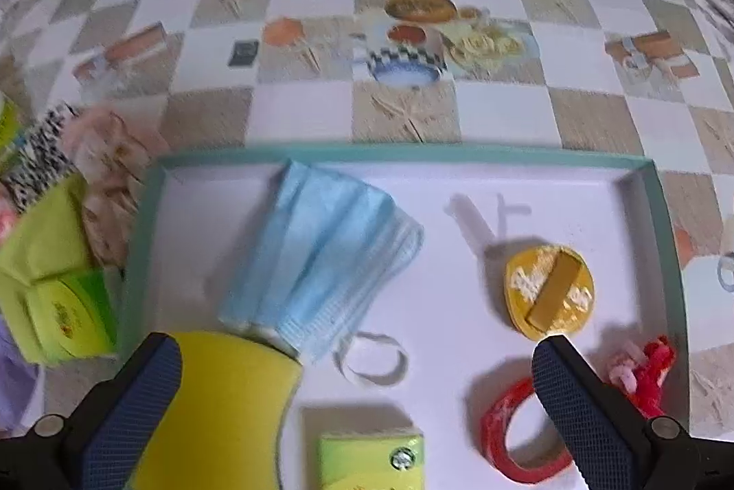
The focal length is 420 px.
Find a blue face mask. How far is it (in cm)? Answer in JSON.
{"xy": [336, 238], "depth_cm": 19.9}
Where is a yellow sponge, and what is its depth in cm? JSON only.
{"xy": [206, 467], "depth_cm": 15.5}
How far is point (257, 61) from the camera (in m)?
0.28
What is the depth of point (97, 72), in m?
0.29
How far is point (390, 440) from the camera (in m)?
0.16
